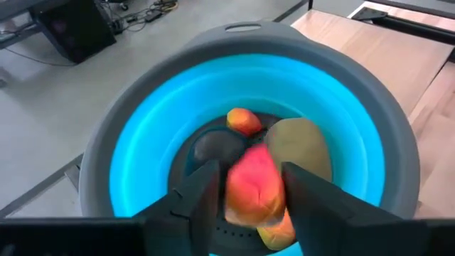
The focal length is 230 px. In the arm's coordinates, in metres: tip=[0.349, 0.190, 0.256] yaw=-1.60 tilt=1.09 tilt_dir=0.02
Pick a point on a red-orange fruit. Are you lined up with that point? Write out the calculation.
Red-orange fruit: pixel (253, 188)
Going straight down, the gripper lands at: (250, 170)
Gap right in the image: about 0.000 m
Gap up in the image: about -0.016 m
Image right, in the arm's axes = (cos(yaw), sin(yaw)) = (cos(-1.60), sin(-1.60)) = (-0.029, -1.000)
Image up, in the arm's axes = (-sin(yaw), cos(yaw)) = (1.000, -0.029)
Move = gap right * image right + gap up * image up = 0.000 * (-0.029, -1.000) + (-0.016) * (1.000, -0.029) = (-0.016, 0.000) m
Goal = tip + move = (0.349, 0.190) + (-0.016, 0.000) = (0.333, 0.190) m
Length of the move = sqrt((-0.016)^2 + 0.000^2) = 0.016 m
Lined up (within 0.02 m)? 0.016 < 0.02, so yes
